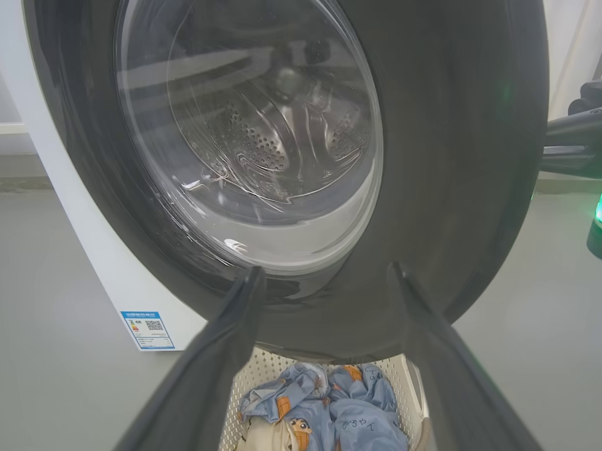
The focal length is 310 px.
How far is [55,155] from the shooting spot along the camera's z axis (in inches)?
15.54

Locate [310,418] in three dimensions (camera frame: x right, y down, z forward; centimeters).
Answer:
(1.4, 28.4, 45.7)

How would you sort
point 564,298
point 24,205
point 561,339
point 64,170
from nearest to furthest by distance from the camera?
point 64,170
point 561,339
point 564,298
point 24,205

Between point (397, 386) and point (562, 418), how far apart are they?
0.298 m

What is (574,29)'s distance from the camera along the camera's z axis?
0.946 meters

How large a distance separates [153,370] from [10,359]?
0.295 metres

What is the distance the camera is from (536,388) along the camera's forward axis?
50.8cm

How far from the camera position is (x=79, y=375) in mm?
594

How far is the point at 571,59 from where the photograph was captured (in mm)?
997

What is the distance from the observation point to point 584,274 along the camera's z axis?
0.746m

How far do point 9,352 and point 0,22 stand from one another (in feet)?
2.029

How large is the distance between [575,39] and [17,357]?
5.984 ft

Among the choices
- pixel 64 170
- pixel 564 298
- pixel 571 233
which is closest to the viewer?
pixel 64 170

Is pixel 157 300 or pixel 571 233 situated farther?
pixel 571 233

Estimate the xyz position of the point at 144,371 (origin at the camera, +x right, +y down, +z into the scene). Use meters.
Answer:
(-0.284, 0.266, 0.596)

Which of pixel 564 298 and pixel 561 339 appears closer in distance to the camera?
pixel 561 339

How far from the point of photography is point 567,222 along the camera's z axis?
0.971 metres

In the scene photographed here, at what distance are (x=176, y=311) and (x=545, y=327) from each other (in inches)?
29.32

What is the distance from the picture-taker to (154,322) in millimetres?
558

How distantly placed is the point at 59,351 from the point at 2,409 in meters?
0.121

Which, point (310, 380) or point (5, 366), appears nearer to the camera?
point (310, 380)

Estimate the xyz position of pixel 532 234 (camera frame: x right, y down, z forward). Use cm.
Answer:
(74.2, 3.1, 91.4)

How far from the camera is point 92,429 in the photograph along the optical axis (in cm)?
51.2
